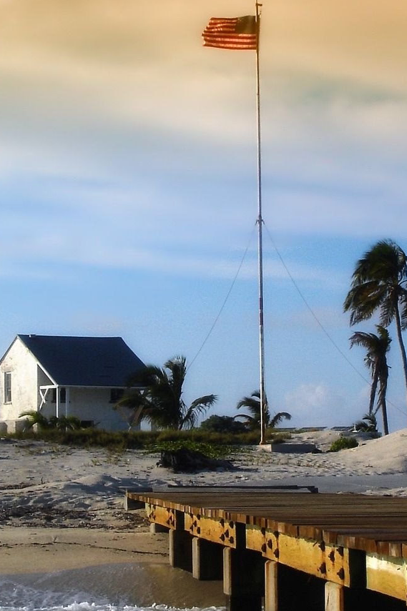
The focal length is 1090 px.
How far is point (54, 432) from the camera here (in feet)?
104

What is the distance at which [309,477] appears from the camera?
901 inches

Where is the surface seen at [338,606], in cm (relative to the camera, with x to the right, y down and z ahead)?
(90, 202, 738)

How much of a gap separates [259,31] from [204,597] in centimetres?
2310

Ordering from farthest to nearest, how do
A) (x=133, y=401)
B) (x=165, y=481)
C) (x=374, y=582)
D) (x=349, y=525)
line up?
(x=133, y=401), (x=165, y=481), (x=349, y=525), (x=374, y=582)

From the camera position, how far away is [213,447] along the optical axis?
99.4 ft

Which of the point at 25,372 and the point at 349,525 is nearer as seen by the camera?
the point at 349,525

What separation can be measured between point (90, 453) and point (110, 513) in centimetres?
1017

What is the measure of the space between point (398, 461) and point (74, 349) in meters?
20.9

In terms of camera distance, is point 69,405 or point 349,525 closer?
point 349,525

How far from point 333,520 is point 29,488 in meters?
13.1

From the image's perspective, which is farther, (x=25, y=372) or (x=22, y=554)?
(x=25, y=372)

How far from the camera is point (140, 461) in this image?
25802mm

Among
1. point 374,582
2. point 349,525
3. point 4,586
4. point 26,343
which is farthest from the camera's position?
point 26,343

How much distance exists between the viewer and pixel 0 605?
11.8 metres

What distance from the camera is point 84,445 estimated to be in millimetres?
29521

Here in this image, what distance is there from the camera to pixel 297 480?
21688 mm

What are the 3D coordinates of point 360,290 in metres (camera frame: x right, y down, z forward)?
(6.82, -0.65, 47.77)

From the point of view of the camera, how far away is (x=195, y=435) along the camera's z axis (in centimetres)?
3308

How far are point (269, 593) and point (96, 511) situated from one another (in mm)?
8694

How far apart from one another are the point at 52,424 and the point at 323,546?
30.5 meters

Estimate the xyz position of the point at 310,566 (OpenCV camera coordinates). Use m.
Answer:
(0.75, 1.84, 7.77)

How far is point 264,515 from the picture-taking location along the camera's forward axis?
9199 mm
